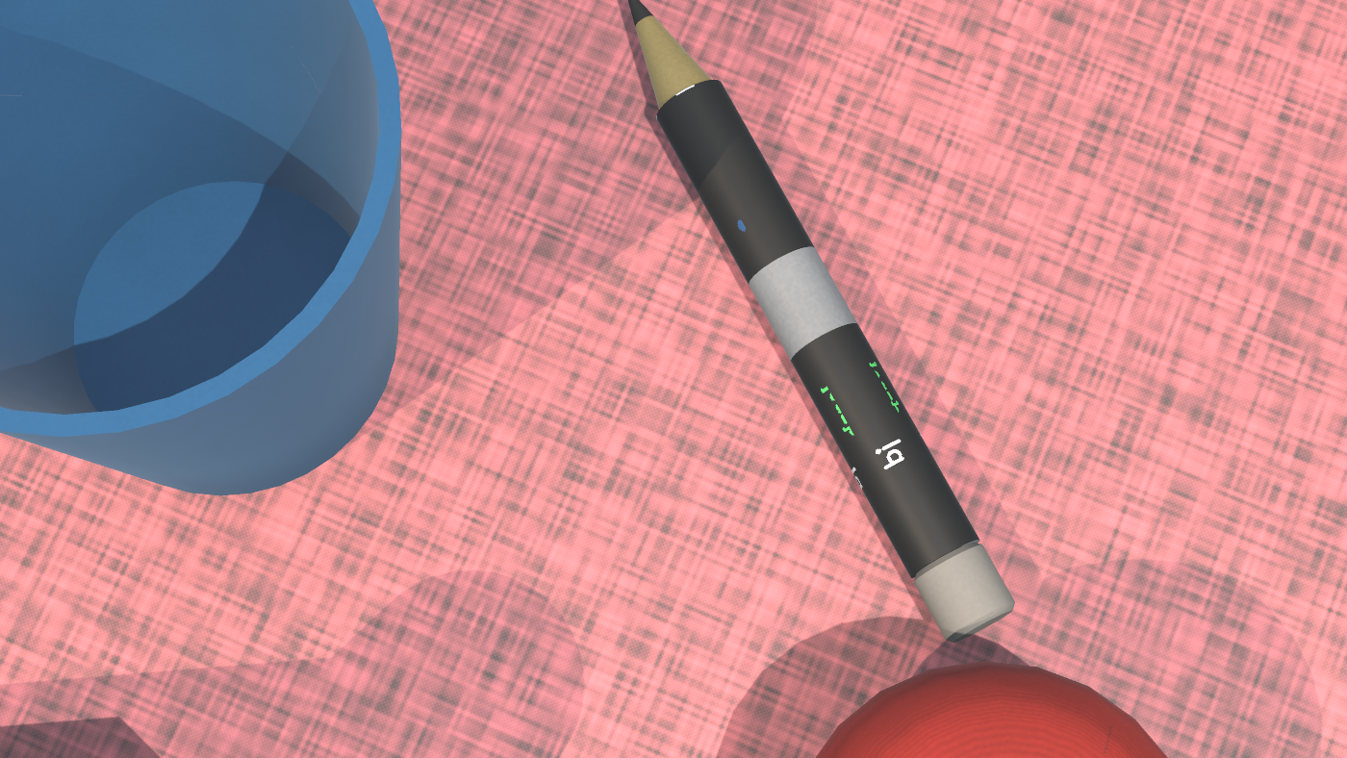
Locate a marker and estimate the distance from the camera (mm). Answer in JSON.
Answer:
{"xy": [823, 341], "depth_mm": 380}

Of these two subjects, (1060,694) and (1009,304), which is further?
(1009,304)

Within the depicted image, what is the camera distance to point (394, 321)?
369mm

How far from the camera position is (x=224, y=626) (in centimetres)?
38.2

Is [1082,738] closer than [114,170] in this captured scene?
Yes

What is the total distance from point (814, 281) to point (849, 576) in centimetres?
5.1

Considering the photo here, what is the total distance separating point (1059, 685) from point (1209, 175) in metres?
0.114

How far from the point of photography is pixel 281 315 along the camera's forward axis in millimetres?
392

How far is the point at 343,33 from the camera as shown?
0.319 m

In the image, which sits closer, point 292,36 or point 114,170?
point 292,36

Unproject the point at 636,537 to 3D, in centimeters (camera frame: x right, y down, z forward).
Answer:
(-0.6, 2.8, 38.5)

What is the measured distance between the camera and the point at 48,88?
1.162 ft

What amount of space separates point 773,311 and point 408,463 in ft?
0.227

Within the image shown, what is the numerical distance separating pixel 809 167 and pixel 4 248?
14.1 centimetres

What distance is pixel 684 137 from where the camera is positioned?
392 mm

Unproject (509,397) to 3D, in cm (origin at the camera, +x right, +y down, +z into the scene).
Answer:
(-2.9, 0.3, 39.2)

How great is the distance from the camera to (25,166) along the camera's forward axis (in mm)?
363

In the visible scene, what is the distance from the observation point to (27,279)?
0.373 meters
